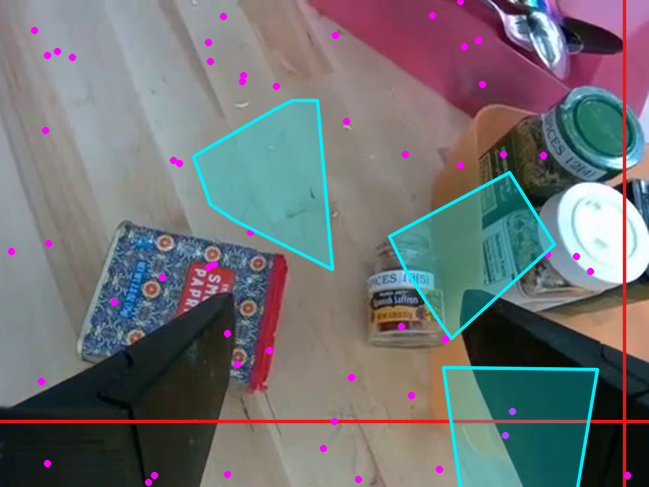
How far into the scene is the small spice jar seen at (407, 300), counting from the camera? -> Maybe 9 inches.
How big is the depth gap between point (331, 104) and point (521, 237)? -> By about 4 inches.
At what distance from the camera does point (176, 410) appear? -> That's 3 inches.
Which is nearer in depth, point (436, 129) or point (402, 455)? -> The nearer one is point (402, 455).
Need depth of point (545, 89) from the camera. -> Point (545, 89) sits about 11 inches away.
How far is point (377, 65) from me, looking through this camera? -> Estimated at 13 inches.
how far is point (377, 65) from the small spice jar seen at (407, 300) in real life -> About 8 inches.
